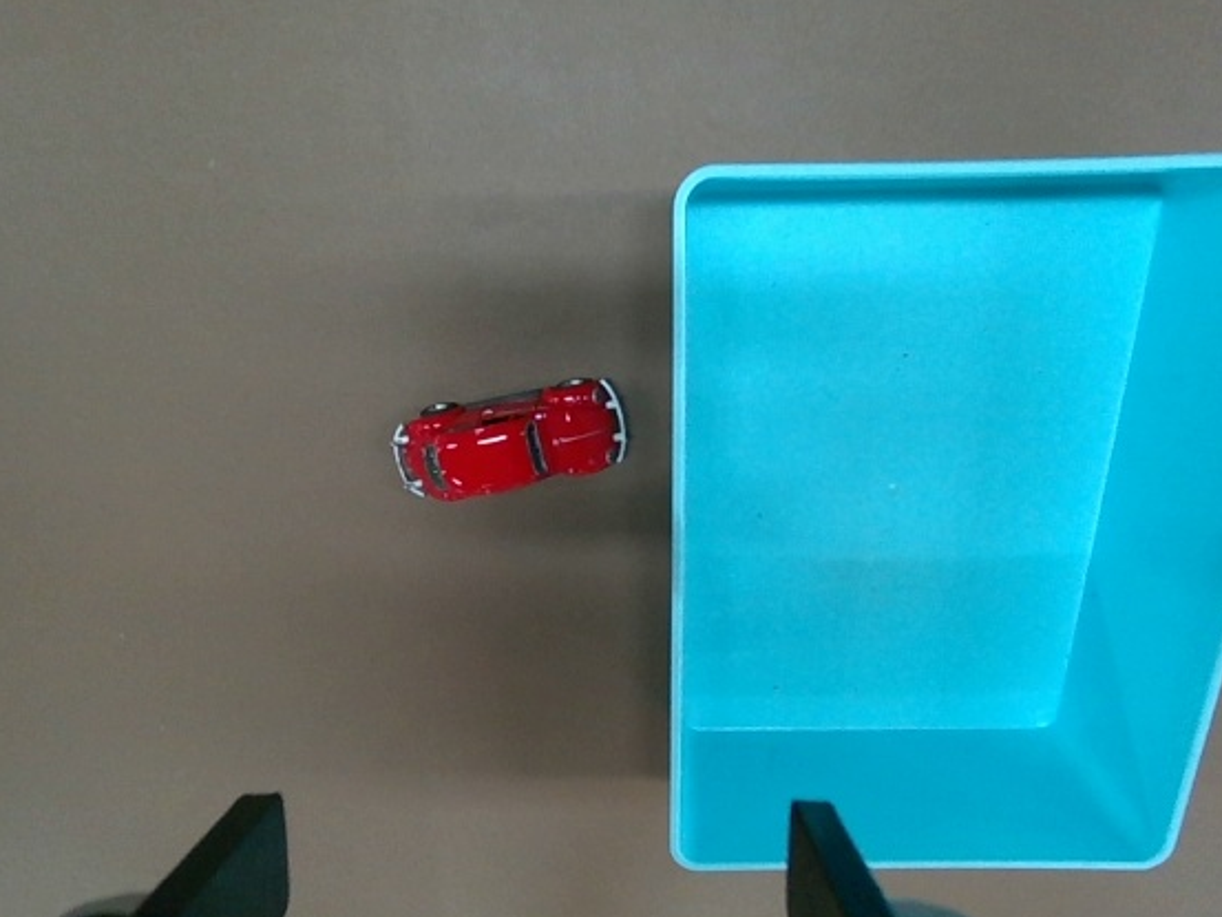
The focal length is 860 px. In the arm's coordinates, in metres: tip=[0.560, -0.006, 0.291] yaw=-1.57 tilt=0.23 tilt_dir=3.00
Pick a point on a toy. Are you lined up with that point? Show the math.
Toy: at (515, 440)
Where the gripper would land: (591, 449)
Gap right in the picture ≈ -0.035 m
Gap up in the picture ≈ 0.007 m
Picture right, in the arm's axes = (cos(yaw), sin(yaw)) = (cos(-1.57), sin(-1.57)) = (0.001, -1.000)
Picture up, in the arm's axes = (-sin(yaw), cos(yaw)) = (1.000, 0.001)
Move = gap right · picture right + gap up · picture up = -0.035 · (0.001, -1.000) + 0.007 · (1.000, 0.001) = (0.007, 0.035) m
New position = tip + move = (0.560, -0.006) + (0.007, 0.035) = (0.567, 0.029) m
Length of the move = √(0.007² + 0.035²) = 0.036 m
Lined up (within 0.02 m)? 0.036 ≥ 0.02, so no
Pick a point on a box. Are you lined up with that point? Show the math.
Box: at (885, 485)
Where the gripper would land: (591, 449)
Gap right in the picture ≈ 0.151 m
Gap up in the picture ≈ -0.027 m
Picture right, in the arm's axes = (cos(yaw), sin(yaw)) = (cos(-1.57), sin(-1.57)) = (0.001, -1.000)
Picture up, in the arm's axes = (-sin(yaw), cos(yaw)) = (1.000, 0.001)
Move = gap right · picture right + gap up · picture up = 0.151 · (0.001, -1.000) + (-0.027) · (1.000, 0.001) = (-0.027, -0.151) m
New position = tip + move = (0.560, -0.006) + (-0.027, -0.151) = (0.533, -0.157) m
Length of the move = √((-0.027)² + (-0.151)²) = 0.153 m
Lined up (within 0.02 m)? 0.153 ≥ 0.02, so no
